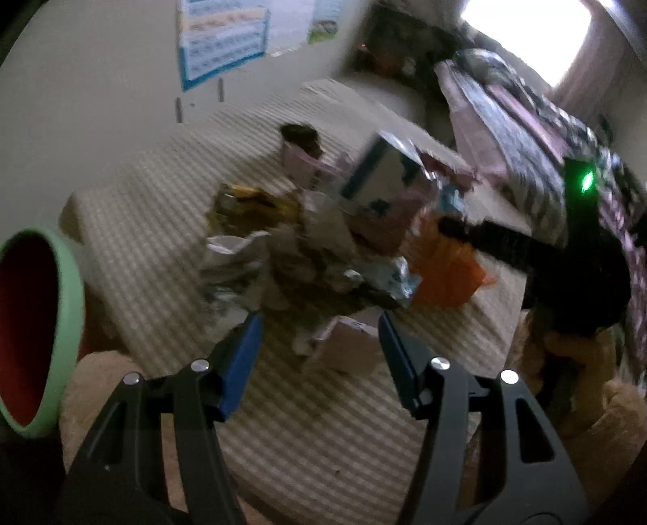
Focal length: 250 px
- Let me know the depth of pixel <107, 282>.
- 168 mm
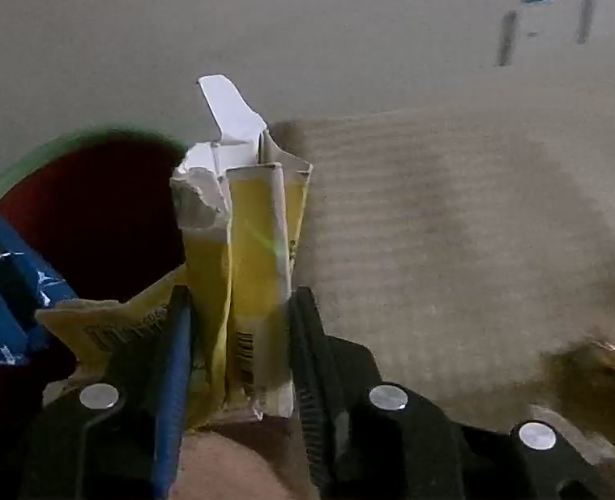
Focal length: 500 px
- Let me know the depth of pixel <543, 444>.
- 73 mm
